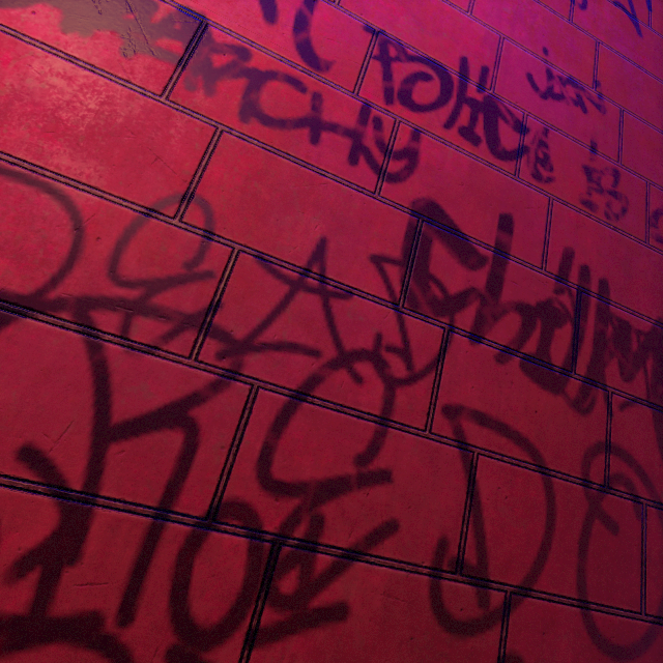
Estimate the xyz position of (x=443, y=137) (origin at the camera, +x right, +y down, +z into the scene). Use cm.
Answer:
(61, -105, 179)

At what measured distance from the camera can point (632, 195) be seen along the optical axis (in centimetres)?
213

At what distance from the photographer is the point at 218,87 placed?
148cm

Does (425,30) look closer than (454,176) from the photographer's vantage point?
No

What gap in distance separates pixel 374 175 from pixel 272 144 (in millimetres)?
495

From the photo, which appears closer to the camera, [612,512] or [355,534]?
[355,534]

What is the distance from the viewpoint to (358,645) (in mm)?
1183

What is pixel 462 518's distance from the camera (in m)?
1.38

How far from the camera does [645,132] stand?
2.31 meters

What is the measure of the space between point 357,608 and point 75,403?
4.02ft

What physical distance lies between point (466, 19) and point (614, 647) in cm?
338

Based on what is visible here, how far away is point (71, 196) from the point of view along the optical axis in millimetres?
1225

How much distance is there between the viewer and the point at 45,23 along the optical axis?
1.33 m

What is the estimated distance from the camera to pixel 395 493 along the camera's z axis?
133 centimetres

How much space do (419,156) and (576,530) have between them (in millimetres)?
1944

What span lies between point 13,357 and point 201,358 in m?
0.57

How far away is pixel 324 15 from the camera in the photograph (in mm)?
1731

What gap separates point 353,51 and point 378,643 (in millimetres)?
2654

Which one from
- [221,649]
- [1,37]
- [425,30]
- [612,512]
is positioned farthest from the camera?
[425,30]

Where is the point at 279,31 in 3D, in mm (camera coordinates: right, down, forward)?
(-257, -1475, 1631)

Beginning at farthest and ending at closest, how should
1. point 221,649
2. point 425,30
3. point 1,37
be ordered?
point 425,30 → point 1,37 → point 221,649

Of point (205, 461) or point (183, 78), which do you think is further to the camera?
point (183, 78)

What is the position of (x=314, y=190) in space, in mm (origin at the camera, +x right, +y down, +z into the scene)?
(-78, -642, 1506)
